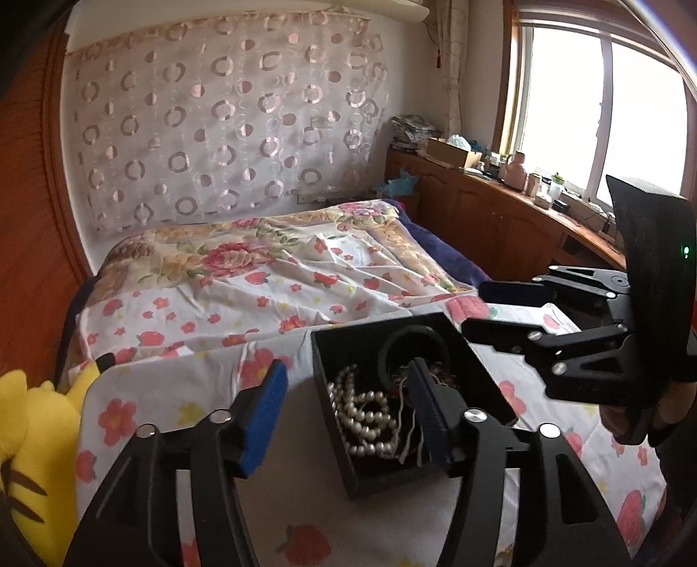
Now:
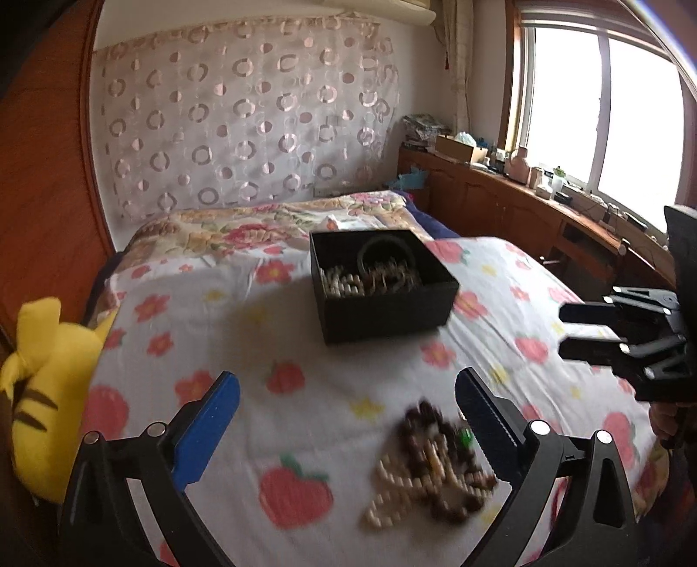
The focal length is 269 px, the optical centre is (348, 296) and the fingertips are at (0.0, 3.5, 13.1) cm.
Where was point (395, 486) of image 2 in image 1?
out of view
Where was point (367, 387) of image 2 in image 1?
[405, 545]
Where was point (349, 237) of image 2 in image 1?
[365, 329]
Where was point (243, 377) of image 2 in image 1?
[255, 545]
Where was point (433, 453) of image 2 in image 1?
out of view
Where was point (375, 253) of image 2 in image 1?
[399, 346]
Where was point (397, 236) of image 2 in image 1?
[428, 325]
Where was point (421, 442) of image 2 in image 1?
out of view
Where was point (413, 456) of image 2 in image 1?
out of view
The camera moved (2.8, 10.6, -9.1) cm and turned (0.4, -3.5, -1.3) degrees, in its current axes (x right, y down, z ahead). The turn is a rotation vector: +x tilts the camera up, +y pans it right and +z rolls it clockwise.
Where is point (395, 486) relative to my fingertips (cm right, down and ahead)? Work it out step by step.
In image 1: out of view, so can't triangulate
Depth by eye ≈ 14.7 cm
Right of the camera ≈ 3.2 cm
Down from the camera ≈ 12.8 cm
Offset = (right, down, depth) - fingertips = (3.2, 12.8, 14.7) - (0.0, 3.5, 13.1) = (3.2, 9.3, 1.6) cm
If I closed now, would that point be between the fingertips? no
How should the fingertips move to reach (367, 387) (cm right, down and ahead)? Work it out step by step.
In image 1: (405, 545)
Lens distortion: too large to triangulate
Depth by eye ≈ 21.5 cm
Right of the camera ≈ 1.6 cm
Down from the camera ≈ 7.5 cm
Offset = (right, down, depth) - fingertips = (1.6, 7.5, 21.5) - (0.0, 3.5, 13.1) = (1.6, 4.0, 8.4) cm
If I closed now, would that point be between the fingertips? no
